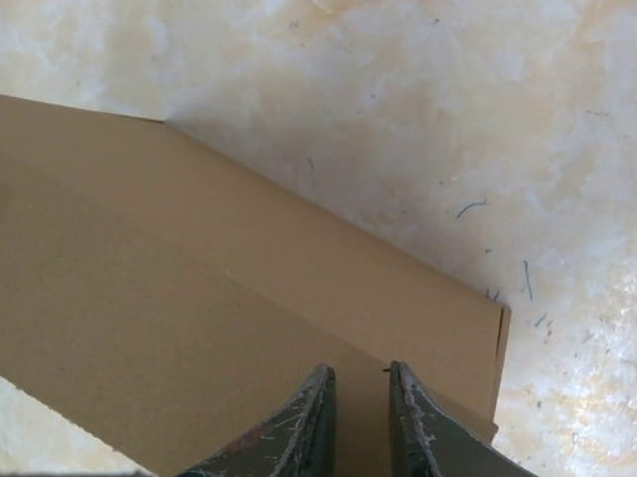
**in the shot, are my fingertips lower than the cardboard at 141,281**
yes

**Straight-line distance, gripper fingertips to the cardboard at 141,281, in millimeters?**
74

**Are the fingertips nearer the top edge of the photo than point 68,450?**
yes

